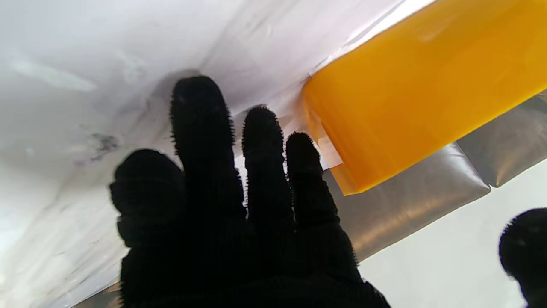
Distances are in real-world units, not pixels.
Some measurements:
The point at [140, 191] and the point at [79, 151] sit about 3.3 cm from each other.
The point at [48, 112] and the point at [243, 70] sit about 6.2 cm from each other.
The point at [434, 38] and the point at [157, 164] sit about 12.6 cm from each other.
The range from the camera to the point at [48, 112] is 6.5 cm.
The distance between the lens and the point at [351, 74] is 11.0 cm.
